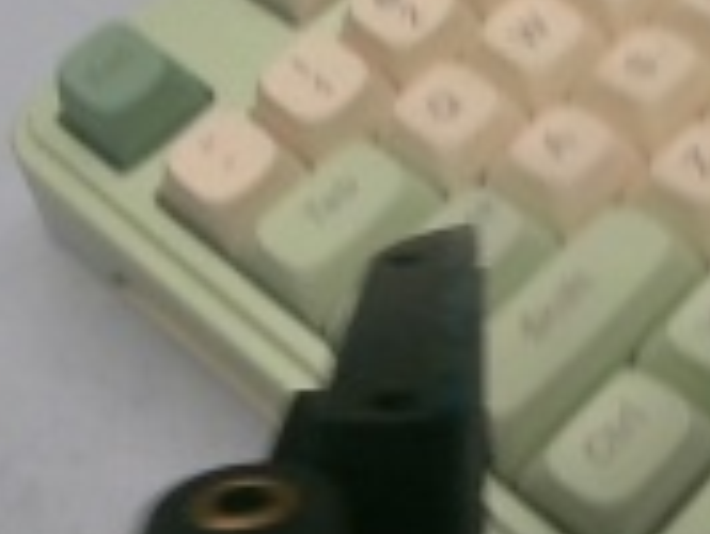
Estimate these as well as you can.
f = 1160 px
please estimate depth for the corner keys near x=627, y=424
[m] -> 0.140m.
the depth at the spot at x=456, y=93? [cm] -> 17.9cm.
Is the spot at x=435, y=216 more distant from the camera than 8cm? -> Yep.
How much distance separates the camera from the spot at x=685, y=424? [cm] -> 13.8cm.
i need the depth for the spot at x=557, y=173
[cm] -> 16.5cm.
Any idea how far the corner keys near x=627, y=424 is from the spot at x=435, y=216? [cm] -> 4.4cm.
